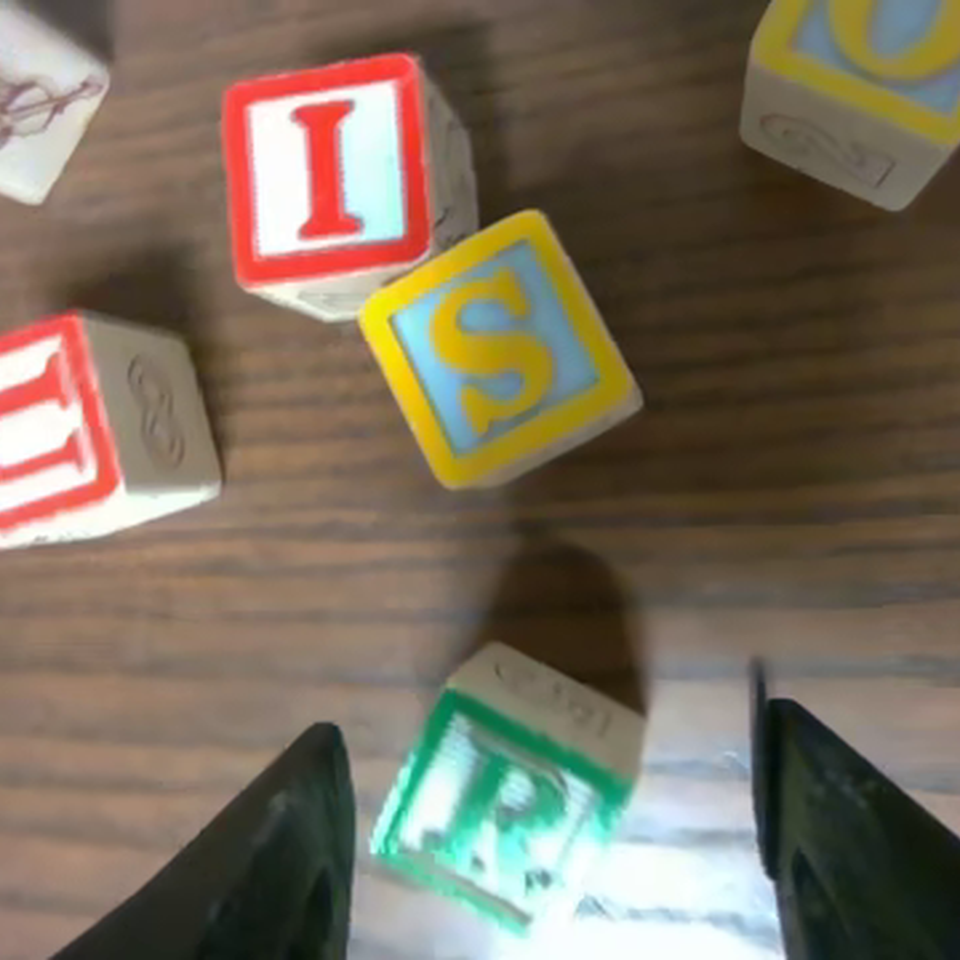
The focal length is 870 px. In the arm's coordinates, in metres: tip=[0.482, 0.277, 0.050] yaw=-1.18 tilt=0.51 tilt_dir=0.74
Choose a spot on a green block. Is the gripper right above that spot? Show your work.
Green block: at (508, 798)
Going straight down, the gripper lands at: (569, 732)
Offset right in the picture ≈ -0.008 m
Offset up in the picture ≈ -0.009 m
Picture right, in the arm's axes = (cos(yaw), sin(yaw)) = (cos(-1.18), sin(-1.18)) = (0.381, -0.925)
Picture up, in the arm's axes = (-sin(yaw), cos(yaw)) = (0.925, 0.381)
Move = offset right * picture right + offset up * picture up = -0.008 * (0.381, -0.925) + (-0.009) * (0.925, 0.381) = (-0.011, 0.004) m
Target = tip + move = (0.482, 0.277) + (-0.011, 0.004) = (0.471, 0.281) m
Length of the move = sqrt((-0.011)^2 + 0.004^2) = 0.012 m
Lined up (within 0.02 m)? 0.012 < 0.02, so yes
